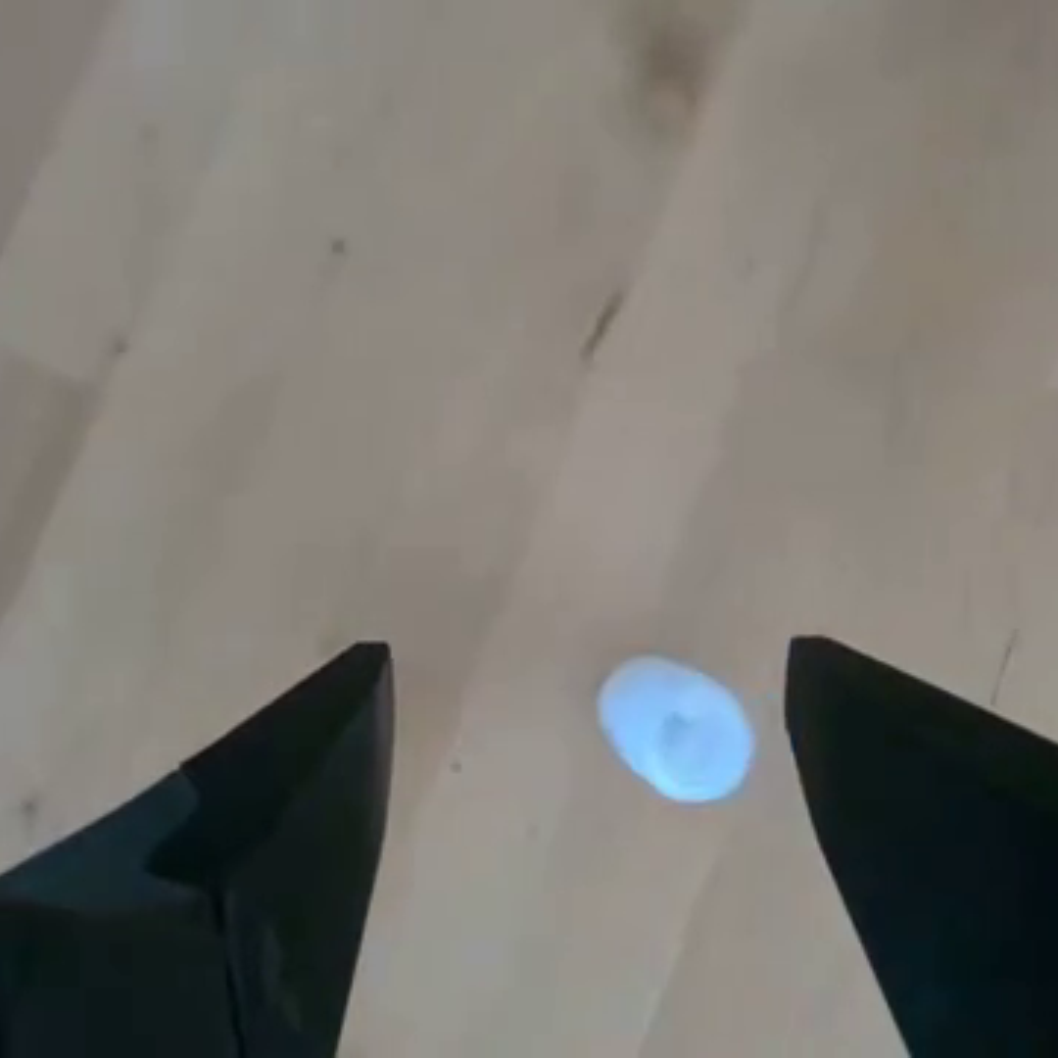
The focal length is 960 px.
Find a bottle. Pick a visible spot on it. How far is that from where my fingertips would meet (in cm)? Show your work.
Where the fingertips would meet: at (599, 680), depth: about 10.9 cm
Bottle: at (677, 730), depth: about 24.1 cm
Ahead = object depth - fingertip depth = 24.1 - 10.9 = 13.2 cm
Right of the fingertips: about 3.3 cm
Down from the fingertips: about 3.5 cm
Straight-line distance = sqrt(ahead^2 + right^2 + down^2) = sqrt(13.2^2 + 3.3^2 + 3.5^2) = 14.0 cm
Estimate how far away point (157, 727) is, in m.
0.297
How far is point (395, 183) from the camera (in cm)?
30.7
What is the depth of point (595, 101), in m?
0.311
